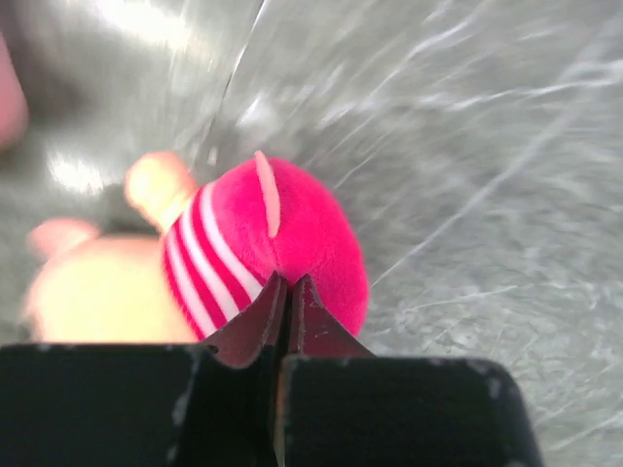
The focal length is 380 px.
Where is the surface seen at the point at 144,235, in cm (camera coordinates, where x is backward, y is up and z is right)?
(-23.3, 0.0, -10.2)

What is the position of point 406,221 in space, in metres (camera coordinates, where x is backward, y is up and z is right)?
(-0.263, 0.010, 0.066)

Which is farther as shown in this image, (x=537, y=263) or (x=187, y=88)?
(x=537, y=263)

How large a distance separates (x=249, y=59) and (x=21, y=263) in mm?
181

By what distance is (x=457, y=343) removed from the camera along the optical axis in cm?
30.4

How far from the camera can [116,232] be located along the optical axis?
230 mm

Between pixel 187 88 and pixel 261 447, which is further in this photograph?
pixel 187 88

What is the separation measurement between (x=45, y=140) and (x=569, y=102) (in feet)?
1.083

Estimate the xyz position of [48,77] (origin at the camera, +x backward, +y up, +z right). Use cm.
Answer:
(-19.9, 8.4, -13.8)

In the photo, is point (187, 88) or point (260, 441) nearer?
point (260, 441)

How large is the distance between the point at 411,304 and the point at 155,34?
239 millimetres

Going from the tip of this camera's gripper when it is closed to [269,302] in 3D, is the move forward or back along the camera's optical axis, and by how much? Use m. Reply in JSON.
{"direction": "back", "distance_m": 0.040}

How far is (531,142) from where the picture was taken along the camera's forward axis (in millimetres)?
262

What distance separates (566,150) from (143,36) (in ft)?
0.929

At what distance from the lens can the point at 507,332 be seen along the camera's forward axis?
0.310m

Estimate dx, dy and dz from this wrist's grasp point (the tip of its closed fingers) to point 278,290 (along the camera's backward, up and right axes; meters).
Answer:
(0.029, 0.000, -0.004)

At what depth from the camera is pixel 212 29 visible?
0.206 metres

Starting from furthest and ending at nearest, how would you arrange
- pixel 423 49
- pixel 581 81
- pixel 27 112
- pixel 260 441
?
pixel 581 81 > pixel 423 49 > pixel 27 112 > pixel 260 441

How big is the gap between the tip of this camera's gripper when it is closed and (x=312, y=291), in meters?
0.028

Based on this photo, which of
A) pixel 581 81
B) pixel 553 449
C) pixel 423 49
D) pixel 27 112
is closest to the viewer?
pixel 27 112

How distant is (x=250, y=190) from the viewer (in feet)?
0.493

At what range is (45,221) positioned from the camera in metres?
0.220

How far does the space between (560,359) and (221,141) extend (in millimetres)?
335

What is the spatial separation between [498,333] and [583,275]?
0.273 ft

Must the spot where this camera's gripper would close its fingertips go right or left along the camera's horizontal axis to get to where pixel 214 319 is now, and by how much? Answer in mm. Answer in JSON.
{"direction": "left", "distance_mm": 33}

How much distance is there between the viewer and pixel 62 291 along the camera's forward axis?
0.170 m

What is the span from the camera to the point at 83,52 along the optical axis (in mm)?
198
